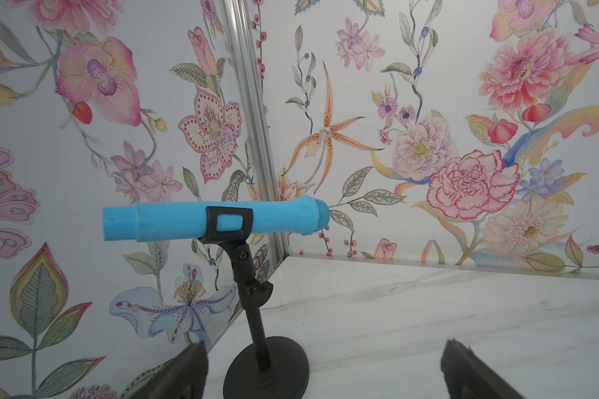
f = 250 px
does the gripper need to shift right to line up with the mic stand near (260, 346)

No.

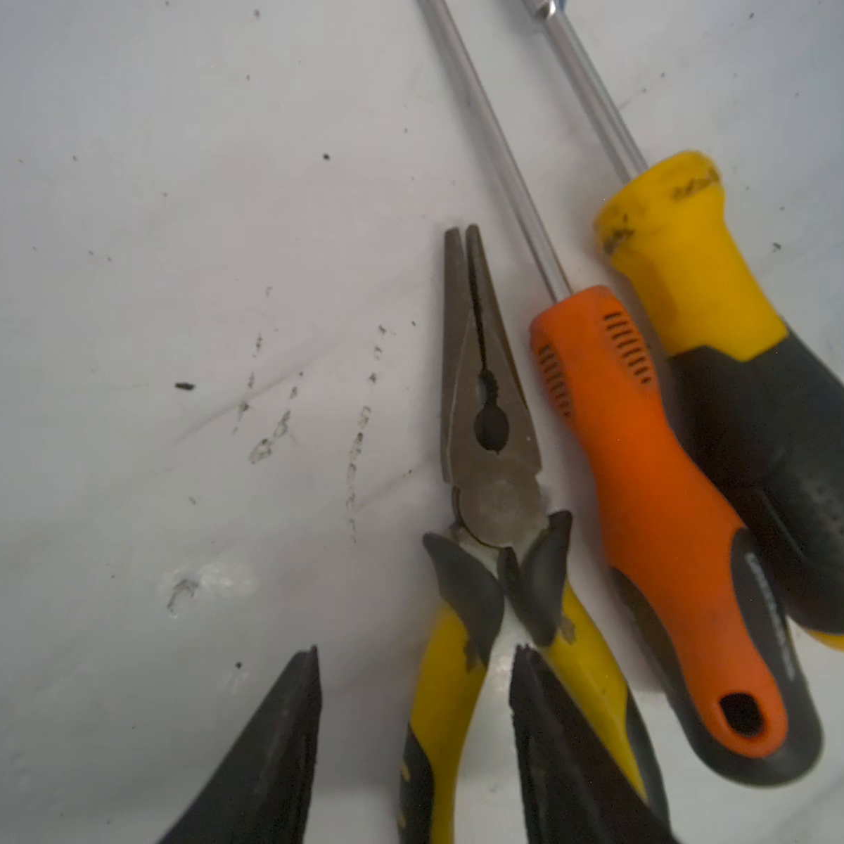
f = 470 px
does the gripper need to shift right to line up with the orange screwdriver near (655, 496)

Yes.

